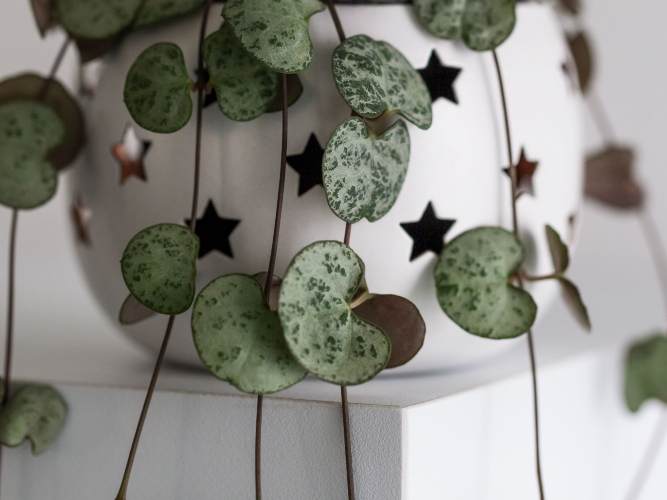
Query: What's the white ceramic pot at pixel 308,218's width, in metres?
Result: 0.091 m
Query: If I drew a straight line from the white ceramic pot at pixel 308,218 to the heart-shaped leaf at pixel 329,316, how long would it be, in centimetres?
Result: 2.2 cm
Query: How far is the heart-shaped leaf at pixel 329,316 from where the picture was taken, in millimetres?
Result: 246 mm
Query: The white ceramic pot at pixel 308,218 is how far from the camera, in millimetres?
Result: 261 mm
